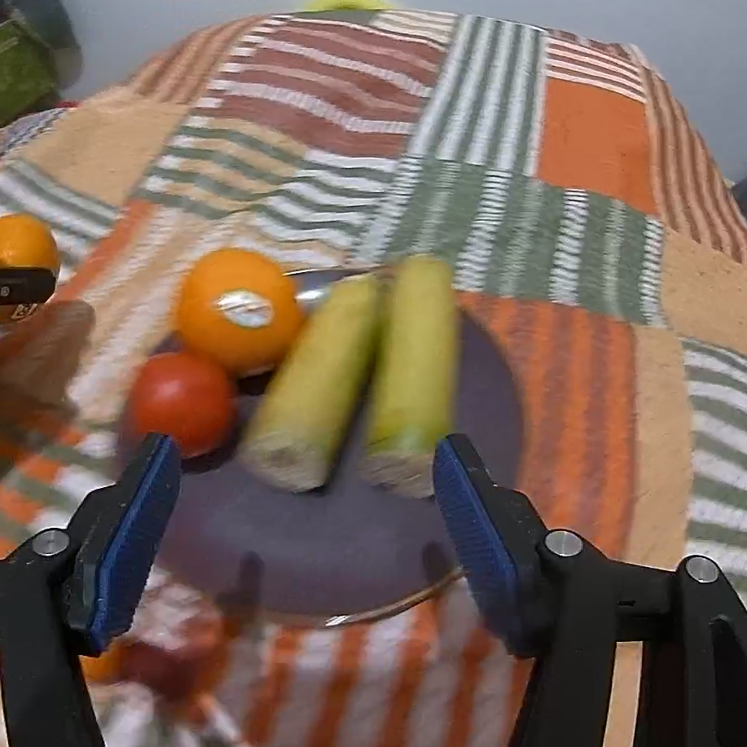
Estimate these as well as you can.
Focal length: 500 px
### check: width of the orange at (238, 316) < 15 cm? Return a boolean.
True

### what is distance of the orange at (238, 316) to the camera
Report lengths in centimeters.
22.6 cm.

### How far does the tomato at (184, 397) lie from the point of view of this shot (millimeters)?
Around 207 mm.

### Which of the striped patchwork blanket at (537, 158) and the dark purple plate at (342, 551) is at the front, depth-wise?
It's the dark purple plate.

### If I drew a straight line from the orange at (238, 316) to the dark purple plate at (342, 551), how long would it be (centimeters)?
Just about 11.2 cm.

